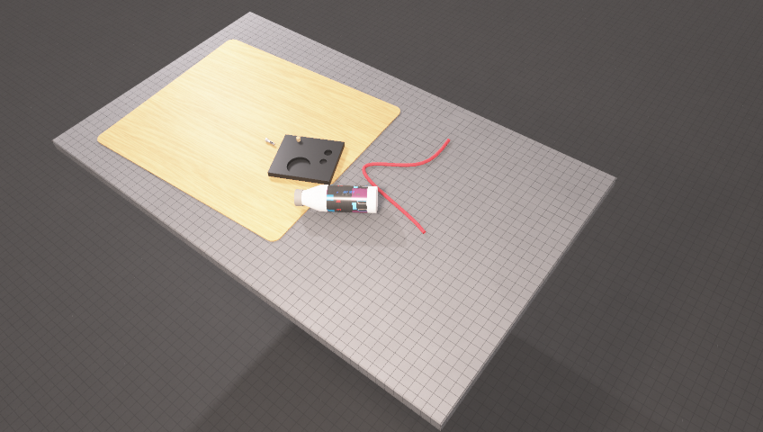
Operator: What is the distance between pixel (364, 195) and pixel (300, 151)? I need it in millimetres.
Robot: 199
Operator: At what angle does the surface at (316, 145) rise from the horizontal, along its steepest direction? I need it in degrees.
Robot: 0
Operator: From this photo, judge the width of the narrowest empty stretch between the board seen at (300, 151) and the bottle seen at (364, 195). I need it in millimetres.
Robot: 30
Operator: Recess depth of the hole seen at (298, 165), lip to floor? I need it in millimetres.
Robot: 7
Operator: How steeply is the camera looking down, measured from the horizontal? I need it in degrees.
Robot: 51
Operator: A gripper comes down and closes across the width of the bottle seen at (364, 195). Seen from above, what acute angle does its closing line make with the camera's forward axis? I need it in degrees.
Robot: 4
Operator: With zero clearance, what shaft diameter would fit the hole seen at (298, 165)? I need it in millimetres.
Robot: 45
